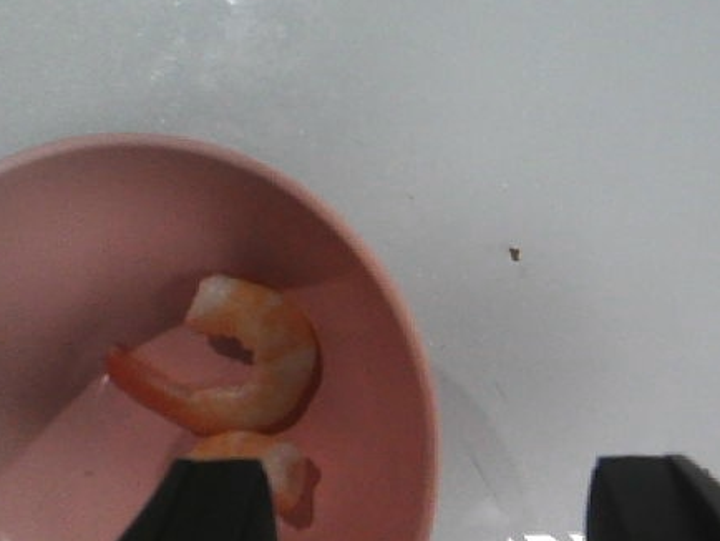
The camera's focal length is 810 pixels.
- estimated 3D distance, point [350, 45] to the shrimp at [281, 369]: 9.8 centimeters.
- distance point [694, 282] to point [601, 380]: 3.9 centimeters.
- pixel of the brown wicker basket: No brown wicker basket visible.
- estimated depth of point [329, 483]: 21.6 centimeters.
